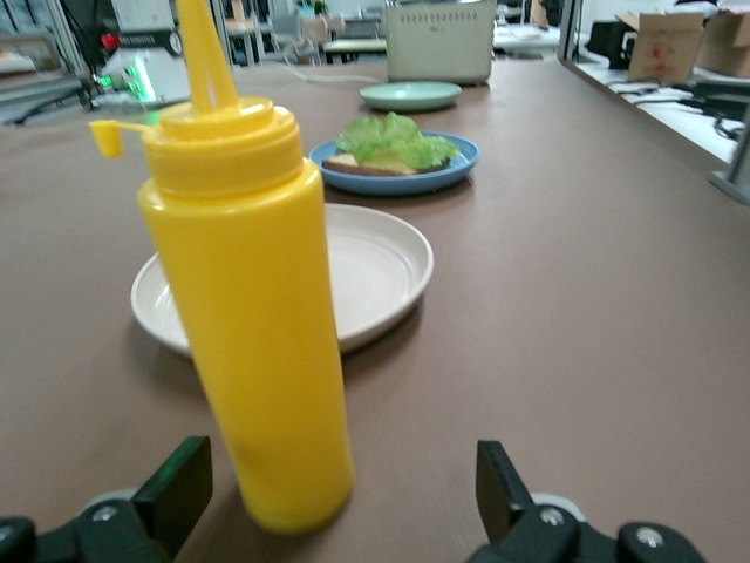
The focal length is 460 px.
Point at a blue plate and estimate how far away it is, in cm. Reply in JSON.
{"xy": [428, 182], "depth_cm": 45.8}
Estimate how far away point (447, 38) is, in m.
0.941
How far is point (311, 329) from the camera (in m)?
0.144
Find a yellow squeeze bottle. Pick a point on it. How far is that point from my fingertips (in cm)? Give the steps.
Where the fingertips would meet: pixel (348, 448), depth ≈ 16.4 cm
Yellow squeeze bottle: pixel (232, 205), depth ≈ 11.1 cm
Forward = object depth - fingertip depth = 11.1 - 16.4 = -5.3 cm
Right of the fingertips ≈ -2.5 cm
Down from the fingertips ≈ -7.9 cm
Total distance = √(forward² + right² + down²) = √((-5.3)² + (-2.5)² + (-7.9)²) = 9.8 cm
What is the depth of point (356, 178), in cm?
46.4
